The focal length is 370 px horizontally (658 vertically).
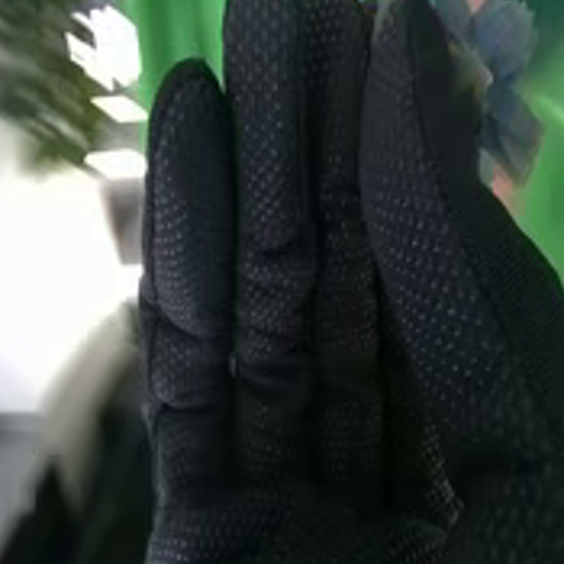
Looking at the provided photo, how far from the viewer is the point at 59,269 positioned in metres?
2.637

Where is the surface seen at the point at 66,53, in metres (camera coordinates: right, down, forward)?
(-1.315, -0.785, 2.278)

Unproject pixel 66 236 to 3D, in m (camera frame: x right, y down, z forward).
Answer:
(-1.529, -0.179, 2.637)

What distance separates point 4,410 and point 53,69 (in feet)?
4.837

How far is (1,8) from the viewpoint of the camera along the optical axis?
7.192ft

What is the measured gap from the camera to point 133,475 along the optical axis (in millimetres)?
2967

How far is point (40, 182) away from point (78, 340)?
0.723 metres

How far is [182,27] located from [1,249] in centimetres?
197.8

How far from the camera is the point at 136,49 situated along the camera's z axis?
120.6 cm

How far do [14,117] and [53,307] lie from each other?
75.1cm

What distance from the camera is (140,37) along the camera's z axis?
1.195 meters

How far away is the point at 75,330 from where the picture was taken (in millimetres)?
2813

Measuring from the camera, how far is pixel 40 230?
8.253 ft

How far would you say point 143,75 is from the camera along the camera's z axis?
122.7cm

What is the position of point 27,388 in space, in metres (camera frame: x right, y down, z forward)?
(-1.846, 0.436, 2.689)

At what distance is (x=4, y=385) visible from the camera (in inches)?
105.06
